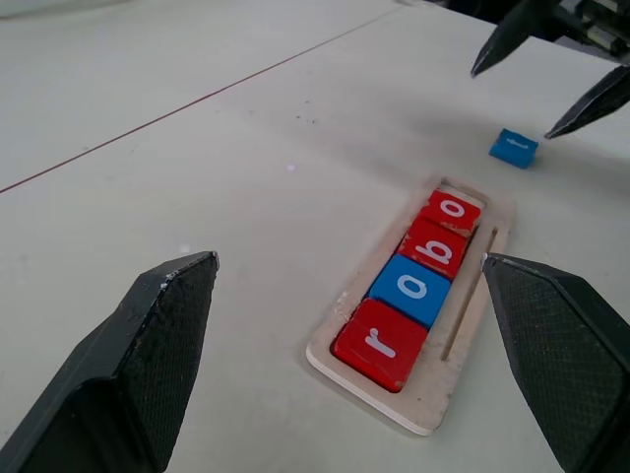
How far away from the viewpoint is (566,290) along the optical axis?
0.232 ft

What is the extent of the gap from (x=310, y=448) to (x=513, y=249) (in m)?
0.160

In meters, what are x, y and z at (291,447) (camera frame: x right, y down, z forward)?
(-0.008, 0.074, 0.138)

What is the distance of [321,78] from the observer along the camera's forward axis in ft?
1.112

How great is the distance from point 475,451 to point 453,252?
0.312 feet

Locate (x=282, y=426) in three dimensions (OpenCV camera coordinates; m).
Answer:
(-0.012, 0.069, 0.143)

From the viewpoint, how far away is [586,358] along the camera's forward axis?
6.3cm

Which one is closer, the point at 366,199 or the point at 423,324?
the point at 423,324

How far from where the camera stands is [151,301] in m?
0.069

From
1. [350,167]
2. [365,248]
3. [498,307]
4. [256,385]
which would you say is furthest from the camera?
[350,167]

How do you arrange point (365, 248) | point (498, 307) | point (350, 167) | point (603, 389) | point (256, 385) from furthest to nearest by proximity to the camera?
1. point (350, 167)
2. point (365, 248)
3. point (256, 385)
4. point (498, 307)
5. point (603, 389)

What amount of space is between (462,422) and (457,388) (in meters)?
0.013

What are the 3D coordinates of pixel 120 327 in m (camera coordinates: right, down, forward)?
(-0.032, 0.015, 0.064)

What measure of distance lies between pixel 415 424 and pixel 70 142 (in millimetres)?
232

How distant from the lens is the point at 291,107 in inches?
11.62

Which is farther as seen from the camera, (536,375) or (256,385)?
(256,385)

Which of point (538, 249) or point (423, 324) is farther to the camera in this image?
point (538, 249)

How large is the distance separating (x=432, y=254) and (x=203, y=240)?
117mm

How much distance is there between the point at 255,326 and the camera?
16.9cm

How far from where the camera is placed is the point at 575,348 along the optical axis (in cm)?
6.6

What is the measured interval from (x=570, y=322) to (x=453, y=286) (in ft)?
0.421

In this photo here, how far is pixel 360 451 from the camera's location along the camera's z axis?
0.140 metres

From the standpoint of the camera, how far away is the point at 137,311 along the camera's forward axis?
2.65 inches
